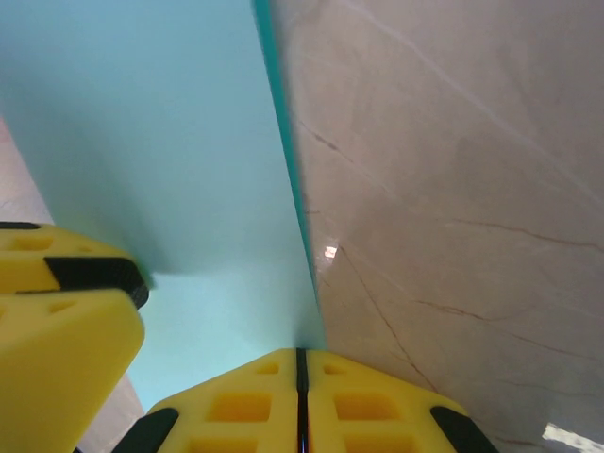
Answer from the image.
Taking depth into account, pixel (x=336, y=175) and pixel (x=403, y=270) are 2 cm apart.
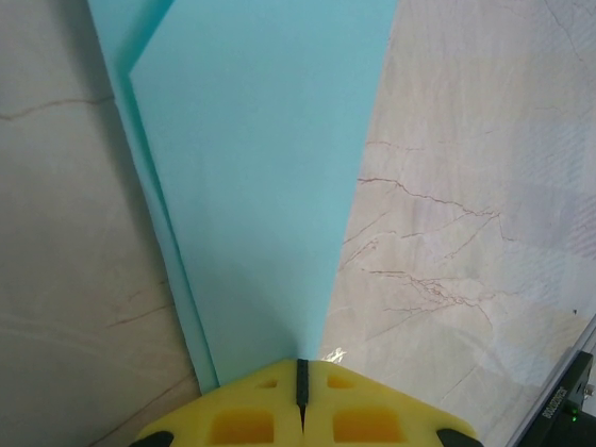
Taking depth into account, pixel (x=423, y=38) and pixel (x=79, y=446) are 11 cm apart.
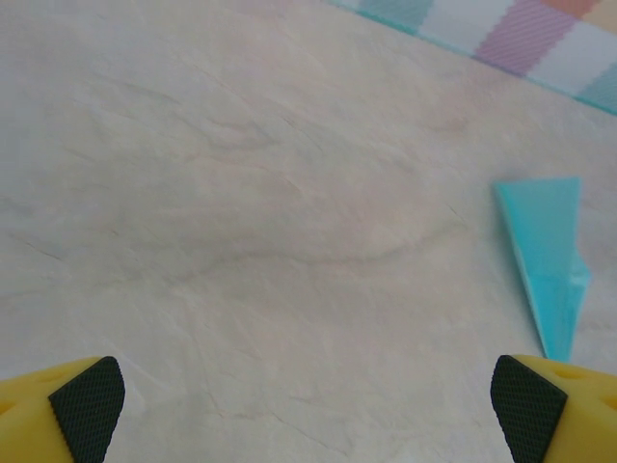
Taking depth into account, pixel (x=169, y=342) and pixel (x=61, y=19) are 32 cm apart.
